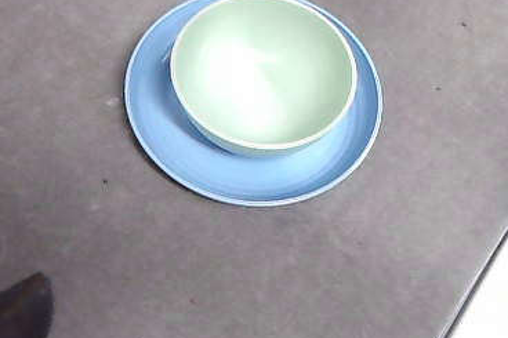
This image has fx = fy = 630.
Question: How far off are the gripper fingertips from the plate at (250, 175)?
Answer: 34.8 cm in a straight line.

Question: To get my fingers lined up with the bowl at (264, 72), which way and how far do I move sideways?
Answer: Roughly 1.9 cm left.

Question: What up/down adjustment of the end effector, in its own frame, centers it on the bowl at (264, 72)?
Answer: Go 5.8 cm down.

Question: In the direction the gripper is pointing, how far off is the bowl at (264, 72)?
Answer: Roughly 39.4 cm.

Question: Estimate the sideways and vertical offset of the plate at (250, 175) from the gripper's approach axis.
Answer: Shift 2.8 cm left and 12.1 cm down.

